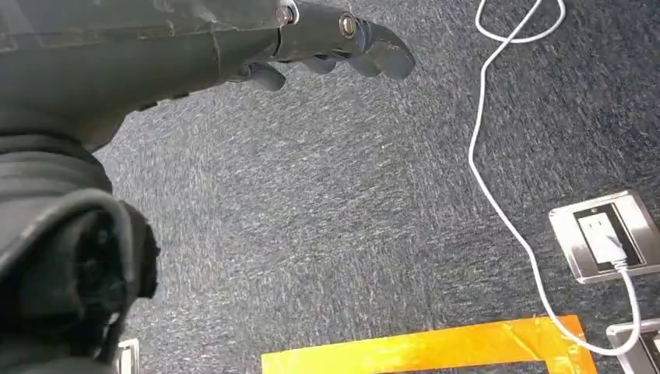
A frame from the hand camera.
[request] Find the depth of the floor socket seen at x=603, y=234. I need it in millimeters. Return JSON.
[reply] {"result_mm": 504}
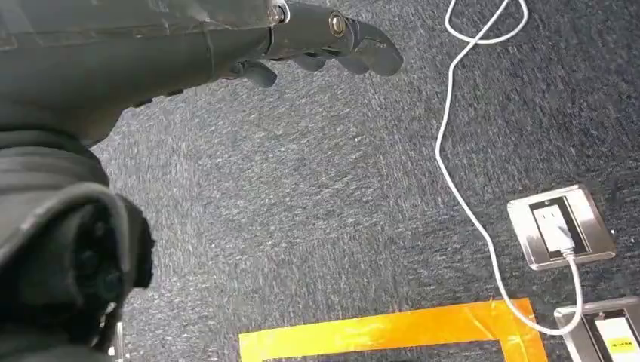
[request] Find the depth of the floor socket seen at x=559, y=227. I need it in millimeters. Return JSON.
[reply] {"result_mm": 527}
